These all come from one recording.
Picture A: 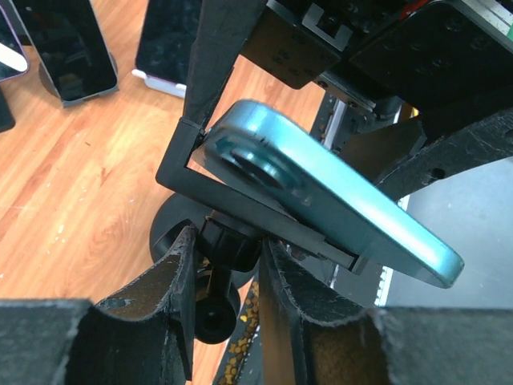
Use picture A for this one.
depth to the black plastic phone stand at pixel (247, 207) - 12.6 centimeters.
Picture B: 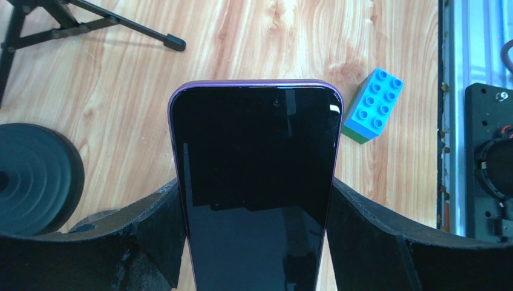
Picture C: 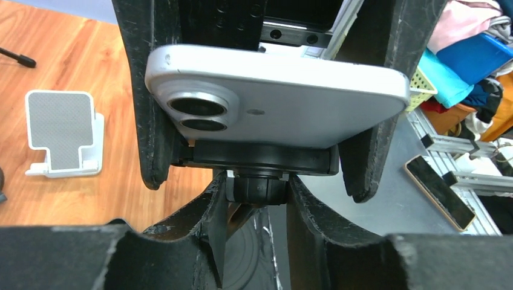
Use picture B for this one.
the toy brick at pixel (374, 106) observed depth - 24.9 centimeters.
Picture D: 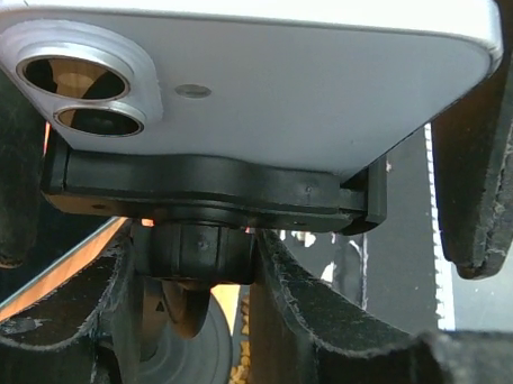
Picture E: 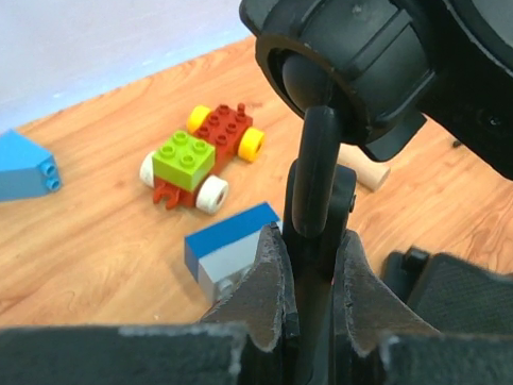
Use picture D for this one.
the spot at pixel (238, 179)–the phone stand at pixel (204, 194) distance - 0.8 centimeters.
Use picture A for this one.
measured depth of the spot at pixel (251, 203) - 12.6 centimeters.
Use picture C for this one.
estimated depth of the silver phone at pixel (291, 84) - 6.4 centimeters.
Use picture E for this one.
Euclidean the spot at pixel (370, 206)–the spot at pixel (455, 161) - 11.7 centimeters.
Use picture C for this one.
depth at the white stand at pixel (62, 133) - 30.6 centimeters.
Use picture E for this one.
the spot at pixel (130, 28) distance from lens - 41.6 centimeters.
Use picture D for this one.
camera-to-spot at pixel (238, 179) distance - 10.6 centimeters.
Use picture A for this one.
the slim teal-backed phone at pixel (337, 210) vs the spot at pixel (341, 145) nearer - The slim teal-backed phone at pixel (337, 210).
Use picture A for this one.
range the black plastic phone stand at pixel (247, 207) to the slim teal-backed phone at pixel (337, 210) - 4.7 centimeters.
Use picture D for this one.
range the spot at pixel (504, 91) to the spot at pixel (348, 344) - 4.6 centimeters.
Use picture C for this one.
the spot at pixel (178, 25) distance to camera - 10.0 centimeters.
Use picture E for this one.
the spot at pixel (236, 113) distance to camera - 38.8 centimeters.
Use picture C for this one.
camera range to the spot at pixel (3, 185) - 31.5 centimeters.
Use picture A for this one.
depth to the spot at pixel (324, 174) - 7.6 centimeters.
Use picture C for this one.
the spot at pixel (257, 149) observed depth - 12.0 centimeters.
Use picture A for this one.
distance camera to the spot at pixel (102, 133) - 40.7 centimeters.
